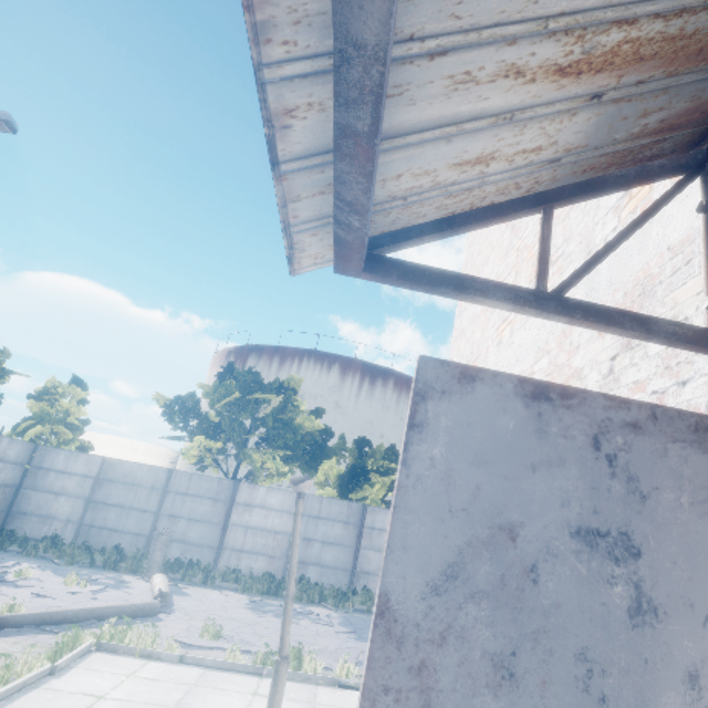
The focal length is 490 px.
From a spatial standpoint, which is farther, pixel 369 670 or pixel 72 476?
pixel 72 476

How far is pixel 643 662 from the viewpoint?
114cm

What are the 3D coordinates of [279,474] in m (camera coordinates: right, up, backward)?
(-3.49, -5.91, -24.52)

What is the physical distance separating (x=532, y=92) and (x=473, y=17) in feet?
1.19

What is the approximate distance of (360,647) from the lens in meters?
11.4

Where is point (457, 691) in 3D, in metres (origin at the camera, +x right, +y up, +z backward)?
(0.25, -0.79, -1.12)

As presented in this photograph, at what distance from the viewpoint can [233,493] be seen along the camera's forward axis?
22.3m

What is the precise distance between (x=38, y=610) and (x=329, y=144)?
1213 centimetres

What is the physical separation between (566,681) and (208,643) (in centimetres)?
1154

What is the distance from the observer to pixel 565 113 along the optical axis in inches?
56.2

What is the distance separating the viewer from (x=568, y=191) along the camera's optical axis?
1.84 m

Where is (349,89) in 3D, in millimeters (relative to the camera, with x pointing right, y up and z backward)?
(-3, 532, -990)

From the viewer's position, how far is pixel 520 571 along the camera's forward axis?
3.96ft

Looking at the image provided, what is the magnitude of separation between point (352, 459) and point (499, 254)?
26637mm

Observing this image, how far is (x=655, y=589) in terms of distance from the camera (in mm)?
1198

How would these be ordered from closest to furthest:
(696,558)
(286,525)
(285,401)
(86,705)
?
(696,558) < (86,705) < (286,525) < (285,401)

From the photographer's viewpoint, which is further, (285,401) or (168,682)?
(285,401)

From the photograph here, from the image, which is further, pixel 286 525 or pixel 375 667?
pixel 286 525

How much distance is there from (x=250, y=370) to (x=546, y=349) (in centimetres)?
2222

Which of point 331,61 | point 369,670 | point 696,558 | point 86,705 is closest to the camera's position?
point 331,61

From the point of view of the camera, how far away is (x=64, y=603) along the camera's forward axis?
486 inches

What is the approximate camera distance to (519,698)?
1119 millimetres

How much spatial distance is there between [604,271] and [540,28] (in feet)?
6.88
